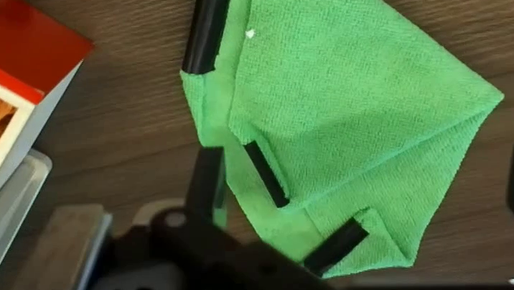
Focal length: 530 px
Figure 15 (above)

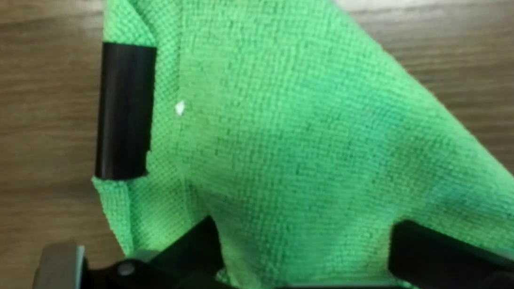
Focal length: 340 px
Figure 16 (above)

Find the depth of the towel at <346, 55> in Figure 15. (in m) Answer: 0.296m
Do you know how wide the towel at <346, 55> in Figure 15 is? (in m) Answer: 0.184m
